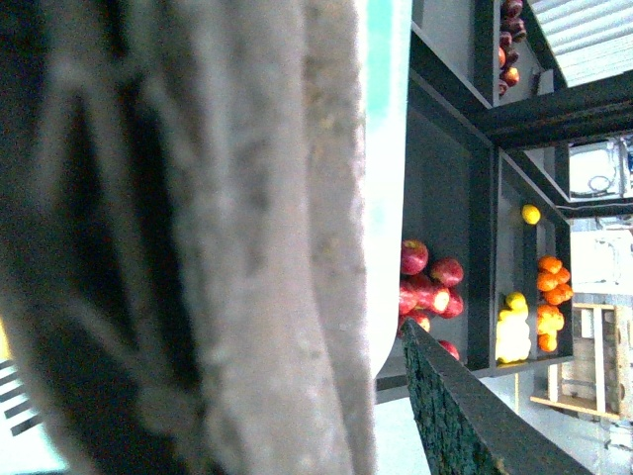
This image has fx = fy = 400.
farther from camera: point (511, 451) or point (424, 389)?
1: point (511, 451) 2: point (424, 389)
2
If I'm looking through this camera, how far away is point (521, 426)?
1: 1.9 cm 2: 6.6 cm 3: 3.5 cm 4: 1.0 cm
2
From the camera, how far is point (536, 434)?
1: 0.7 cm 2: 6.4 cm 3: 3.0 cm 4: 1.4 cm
2
